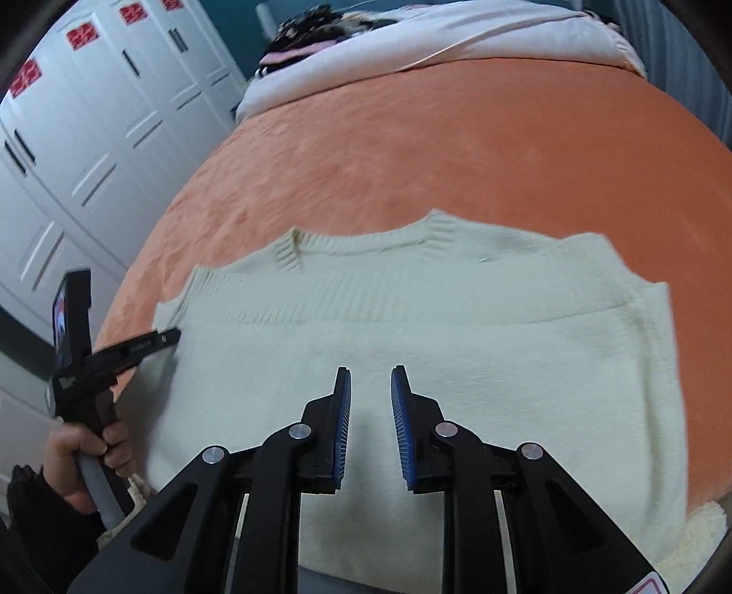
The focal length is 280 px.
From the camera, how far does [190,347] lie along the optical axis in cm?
24.8

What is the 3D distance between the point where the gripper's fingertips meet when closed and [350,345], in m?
0.067

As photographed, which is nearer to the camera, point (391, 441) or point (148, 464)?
point (391, 441)

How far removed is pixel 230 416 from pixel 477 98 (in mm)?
605

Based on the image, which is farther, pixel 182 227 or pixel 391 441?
pixel 182 227

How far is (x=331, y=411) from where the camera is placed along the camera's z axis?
0.296 ft

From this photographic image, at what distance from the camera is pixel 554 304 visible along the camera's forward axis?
160 millimetres

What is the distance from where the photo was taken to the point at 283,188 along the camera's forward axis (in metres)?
0.386

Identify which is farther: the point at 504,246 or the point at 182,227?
the point at 182,227

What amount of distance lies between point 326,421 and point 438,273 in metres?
0.153

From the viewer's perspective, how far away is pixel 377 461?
14.4 cm

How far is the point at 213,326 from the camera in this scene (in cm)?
25.4

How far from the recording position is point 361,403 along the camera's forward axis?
0.168m

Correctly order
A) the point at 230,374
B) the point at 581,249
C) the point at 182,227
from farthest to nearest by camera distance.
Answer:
the point at 182,227
the point at 230,374
the point at 581,249

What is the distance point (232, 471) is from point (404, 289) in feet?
0.561

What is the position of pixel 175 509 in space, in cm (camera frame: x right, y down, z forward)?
(-4.8, 5.1, 4.5)

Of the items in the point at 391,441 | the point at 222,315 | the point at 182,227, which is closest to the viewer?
the point at 391,441

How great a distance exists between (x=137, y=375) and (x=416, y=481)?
33.8 cm

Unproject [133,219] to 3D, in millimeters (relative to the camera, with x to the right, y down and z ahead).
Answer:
(-1082, -408, 936)

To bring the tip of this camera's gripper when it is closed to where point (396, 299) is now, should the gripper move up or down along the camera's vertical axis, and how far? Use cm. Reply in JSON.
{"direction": "up", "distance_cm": 4.2}

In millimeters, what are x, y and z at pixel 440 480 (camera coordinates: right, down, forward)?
(20, 46, 63)

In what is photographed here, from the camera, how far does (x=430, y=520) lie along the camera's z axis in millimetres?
115

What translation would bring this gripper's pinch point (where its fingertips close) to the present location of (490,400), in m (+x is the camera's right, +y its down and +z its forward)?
(0.069, 0.017, 0.014)

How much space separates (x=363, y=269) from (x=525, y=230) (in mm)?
148

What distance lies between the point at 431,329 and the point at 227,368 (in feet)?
0.557

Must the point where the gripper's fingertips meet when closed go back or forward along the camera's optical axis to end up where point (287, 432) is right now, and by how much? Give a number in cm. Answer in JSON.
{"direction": "back", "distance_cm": 5.4}

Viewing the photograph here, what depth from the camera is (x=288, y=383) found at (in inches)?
7.57
